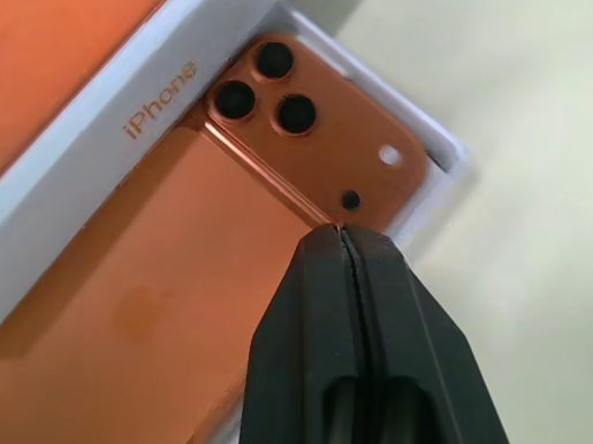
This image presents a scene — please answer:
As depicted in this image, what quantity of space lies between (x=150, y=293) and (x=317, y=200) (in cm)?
5.1

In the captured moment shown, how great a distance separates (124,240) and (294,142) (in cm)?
5.3

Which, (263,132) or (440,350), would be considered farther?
(263,132)

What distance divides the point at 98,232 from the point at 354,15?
10.5 cm

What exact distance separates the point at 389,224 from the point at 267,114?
4.6 cm

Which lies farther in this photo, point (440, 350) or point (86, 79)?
point (86, 79)

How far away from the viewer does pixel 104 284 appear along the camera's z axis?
4.70 inches

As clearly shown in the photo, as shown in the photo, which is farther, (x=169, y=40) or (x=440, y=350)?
(x=169, y=40)

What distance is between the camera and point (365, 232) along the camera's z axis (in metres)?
0.084

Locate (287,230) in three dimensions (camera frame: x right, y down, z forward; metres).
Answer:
(-0.003, 0.002, 0.125)

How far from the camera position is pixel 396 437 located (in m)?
0.061

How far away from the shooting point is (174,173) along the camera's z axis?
125 millimetres

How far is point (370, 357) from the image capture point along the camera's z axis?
6.1cm

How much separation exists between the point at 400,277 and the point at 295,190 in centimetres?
6.0

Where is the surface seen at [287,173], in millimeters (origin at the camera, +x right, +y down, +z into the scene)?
(-3, -14, 127)

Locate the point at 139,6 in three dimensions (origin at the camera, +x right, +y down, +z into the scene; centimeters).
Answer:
(-3.7, -5.1, 10.5)

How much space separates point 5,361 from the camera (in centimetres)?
11.5

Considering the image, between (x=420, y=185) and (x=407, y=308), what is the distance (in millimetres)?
66

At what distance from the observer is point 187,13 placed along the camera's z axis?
0.103 meters

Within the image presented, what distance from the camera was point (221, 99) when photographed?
128 millimetres

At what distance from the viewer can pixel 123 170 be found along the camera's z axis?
120 millimetres
